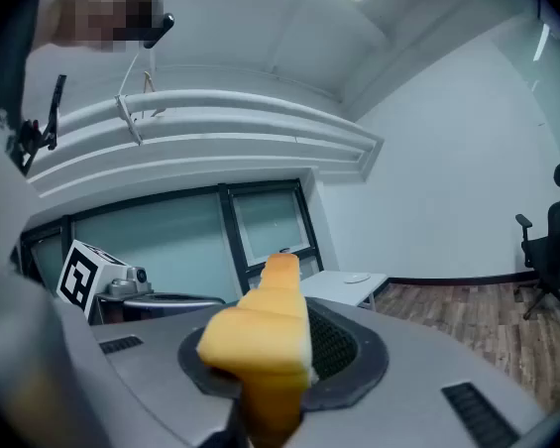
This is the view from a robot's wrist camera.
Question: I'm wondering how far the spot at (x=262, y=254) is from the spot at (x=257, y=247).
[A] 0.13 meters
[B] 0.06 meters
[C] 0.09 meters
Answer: C

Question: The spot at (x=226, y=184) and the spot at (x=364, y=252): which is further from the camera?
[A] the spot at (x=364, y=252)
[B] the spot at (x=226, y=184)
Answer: A

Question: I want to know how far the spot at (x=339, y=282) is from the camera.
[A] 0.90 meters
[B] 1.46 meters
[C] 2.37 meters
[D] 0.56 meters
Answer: A

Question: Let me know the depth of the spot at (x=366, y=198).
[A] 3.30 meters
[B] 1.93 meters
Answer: B

